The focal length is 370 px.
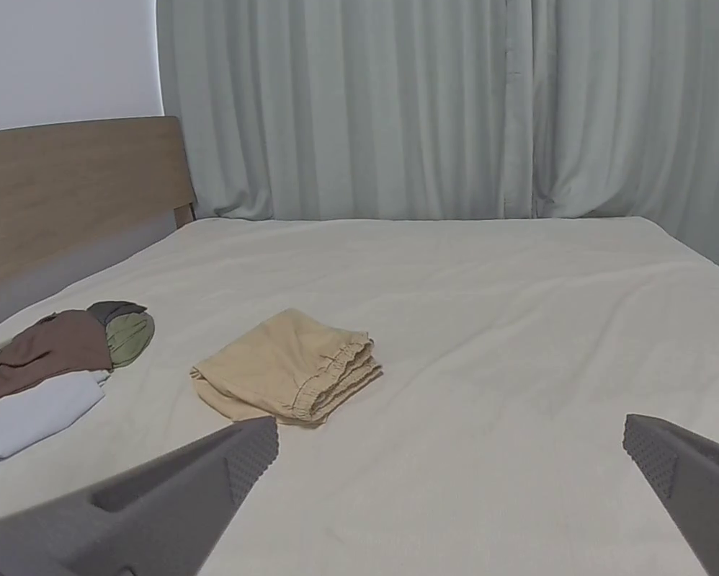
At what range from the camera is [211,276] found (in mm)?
1064

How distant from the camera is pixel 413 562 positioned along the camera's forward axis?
323mm

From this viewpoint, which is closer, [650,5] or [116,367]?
[116,367]

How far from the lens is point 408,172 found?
4.647ft

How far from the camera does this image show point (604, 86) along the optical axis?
3.331 feet

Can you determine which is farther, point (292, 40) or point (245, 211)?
point (245, 211)

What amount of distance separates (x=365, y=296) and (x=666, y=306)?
67.1cm

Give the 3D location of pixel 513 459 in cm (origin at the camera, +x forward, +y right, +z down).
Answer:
(40.1, 17.1, 20.8)

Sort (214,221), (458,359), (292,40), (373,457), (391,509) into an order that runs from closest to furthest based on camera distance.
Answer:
(391,509) → (373,457) → (458,359) → (292,40) → (214,221)

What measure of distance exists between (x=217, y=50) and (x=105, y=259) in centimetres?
91.2

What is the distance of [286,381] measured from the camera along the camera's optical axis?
1.794 feet

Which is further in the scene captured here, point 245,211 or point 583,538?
point 245,211

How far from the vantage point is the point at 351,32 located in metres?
1.234

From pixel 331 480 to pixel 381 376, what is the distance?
0.196 meters

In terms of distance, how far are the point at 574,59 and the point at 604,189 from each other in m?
0.506

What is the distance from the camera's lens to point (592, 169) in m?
1.162

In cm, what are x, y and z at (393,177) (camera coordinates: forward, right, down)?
(143.1, 12.3, -43.2)

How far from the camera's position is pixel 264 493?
0.425 meters

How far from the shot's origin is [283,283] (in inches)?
38.34

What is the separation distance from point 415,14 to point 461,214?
2.609ft

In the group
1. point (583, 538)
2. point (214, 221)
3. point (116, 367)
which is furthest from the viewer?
point (214, 221)

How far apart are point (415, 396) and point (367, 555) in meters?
0.235

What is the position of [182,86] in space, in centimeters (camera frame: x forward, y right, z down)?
(142.1, -79.1, -81.3)
